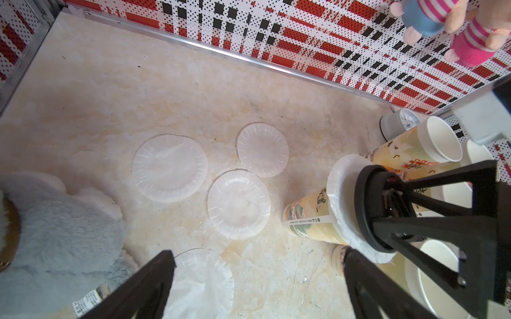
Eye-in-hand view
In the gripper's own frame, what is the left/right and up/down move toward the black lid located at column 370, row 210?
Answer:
116 millimetres to the right, then 41 millimetres down
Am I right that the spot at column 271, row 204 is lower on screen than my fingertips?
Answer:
no
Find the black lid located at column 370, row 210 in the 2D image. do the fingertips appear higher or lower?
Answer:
lower
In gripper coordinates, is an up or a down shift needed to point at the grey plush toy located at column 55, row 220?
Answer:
down
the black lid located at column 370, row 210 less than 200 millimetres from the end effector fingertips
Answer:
yes
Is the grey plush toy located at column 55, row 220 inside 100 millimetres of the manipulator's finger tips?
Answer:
no
